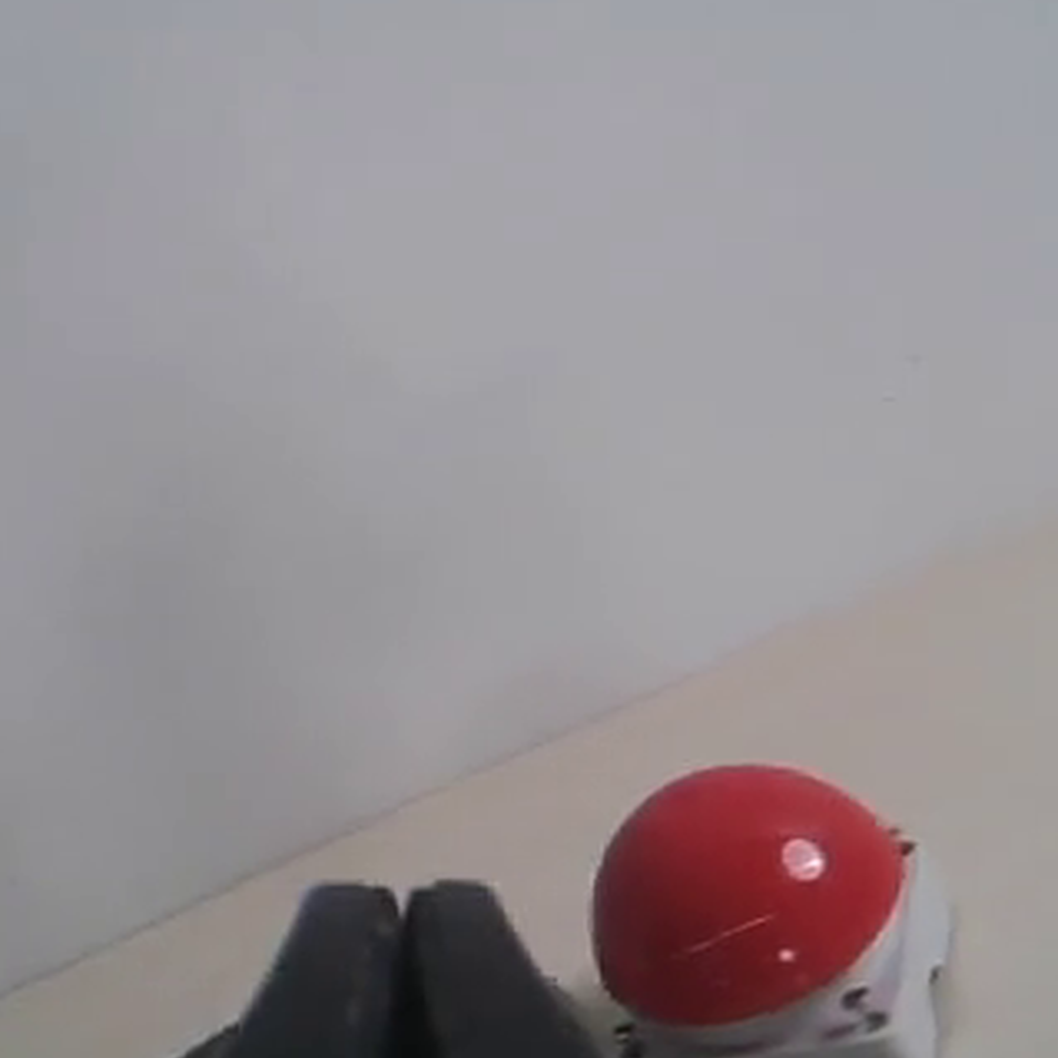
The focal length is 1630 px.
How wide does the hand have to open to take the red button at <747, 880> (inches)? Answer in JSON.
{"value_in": 3.3}
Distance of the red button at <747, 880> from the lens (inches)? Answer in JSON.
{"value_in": 17.6}
